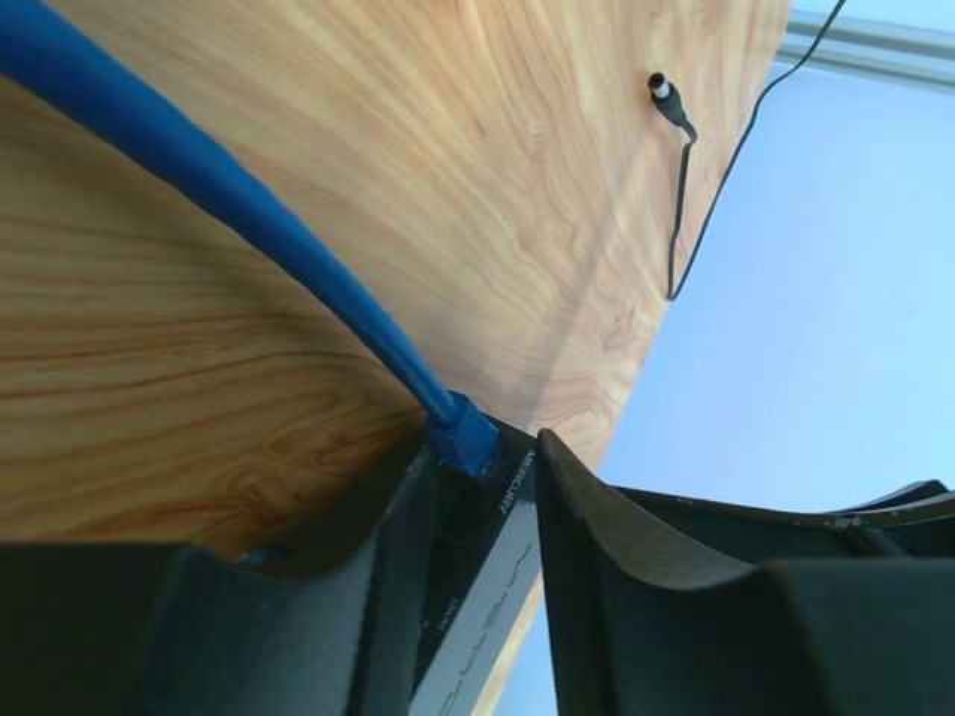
### tool tip to the blue plug @ (466, 433), distance please
0.018 m

### tool tip to the barrel connector @ (667, 102), distance please
0.141 m

